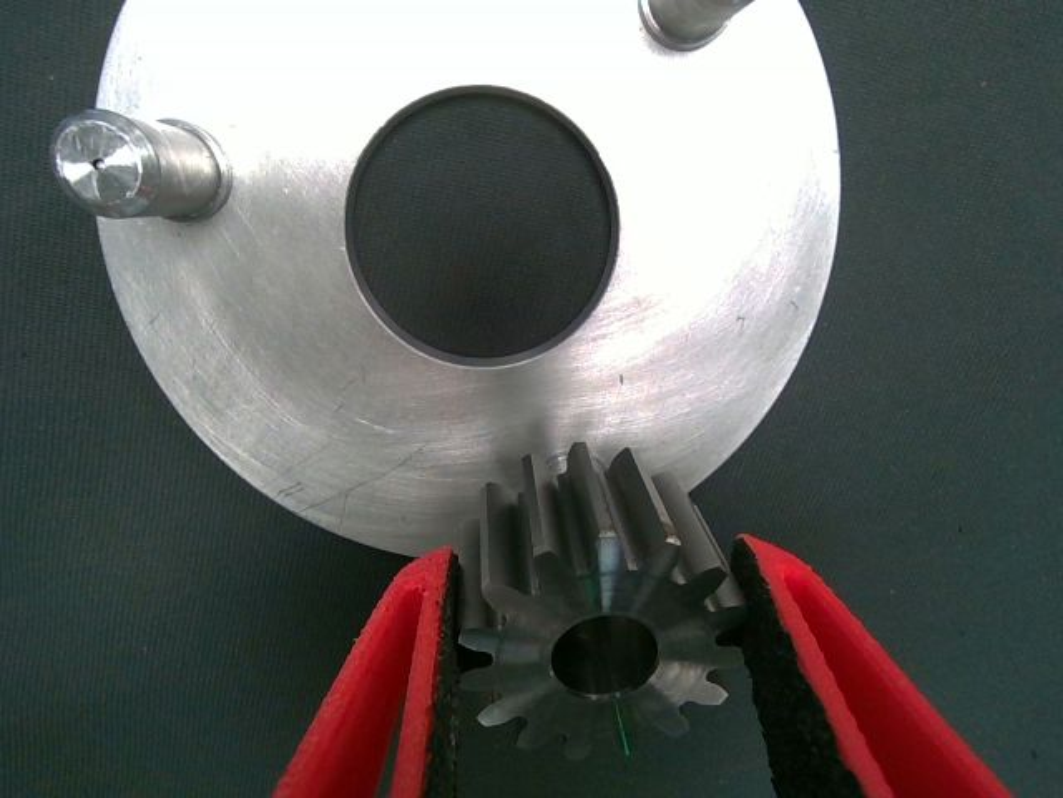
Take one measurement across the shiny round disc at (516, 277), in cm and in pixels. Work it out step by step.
Physical size ≈ 13.9 cm
Edge pixels: (110, 277), (827, 277)
Size in pixels = 827 - 110 = 717 px
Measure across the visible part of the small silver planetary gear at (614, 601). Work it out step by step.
Physical size ≈ 3.7 cm
Edge pixels: (463, 598), (742, 604)
Size in pixels = √((742 - 463)² + (604 - 598)²) = 279 px
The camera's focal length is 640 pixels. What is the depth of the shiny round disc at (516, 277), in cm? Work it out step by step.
Depth = focal length · physical size / size in pixels = 640 · 13.9 / 717 = 12.4 cm
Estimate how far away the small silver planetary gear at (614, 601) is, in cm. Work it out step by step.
Depth = focal length · physical size / size in pixels = 640 · 3.7 / 279 = 8.5 cm
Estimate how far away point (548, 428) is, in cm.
13.3
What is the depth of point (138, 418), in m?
0.131
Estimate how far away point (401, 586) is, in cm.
8.2
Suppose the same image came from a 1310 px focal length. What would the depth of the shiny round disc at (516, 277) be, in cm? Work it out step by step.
Depth = focal length · physical size / size in pixels = 1310 · 13.9 / 717 = 25.4 cm
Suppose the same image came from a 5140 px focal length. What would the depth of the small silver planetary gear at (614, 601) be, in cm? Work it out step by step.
Depth = focal length · physical size / size in pixels = 5140 · 3.7 / 279 = 68.2 cm
